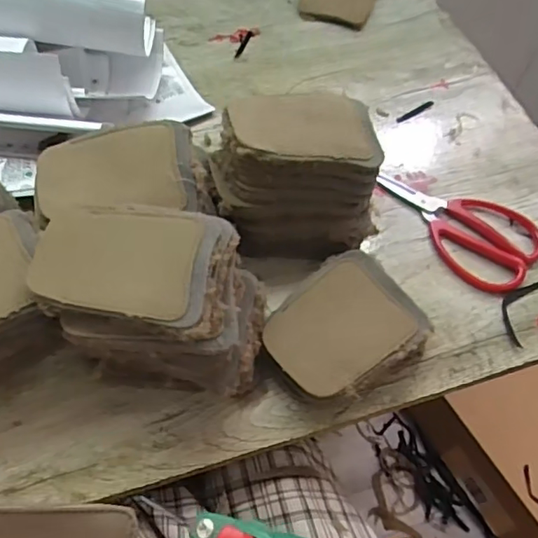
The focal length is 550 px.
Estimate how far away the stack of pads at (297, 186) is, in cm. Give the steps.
Edges: (209, 159), (384, 158)
Physical size: about 15.6 cm
Apparent size = sqrt((384 - 209)^2 + (159 - 158)^2) = 175 px
Distance = focal length * physical size / apparent size = 550 * 15.6 / 175 = 49.0 cm
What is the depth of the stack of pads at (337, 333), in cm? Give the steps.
Edges: (290, 379), (396, 282)
Physical size: about 12.1 cm
Apparent size = sqrt((396 - 290)^2 + (379 - 282)^2) = 144 px
Distance = focal length * physical size / apparent size = 550 * 12.1 / 144 = 46.2 cm
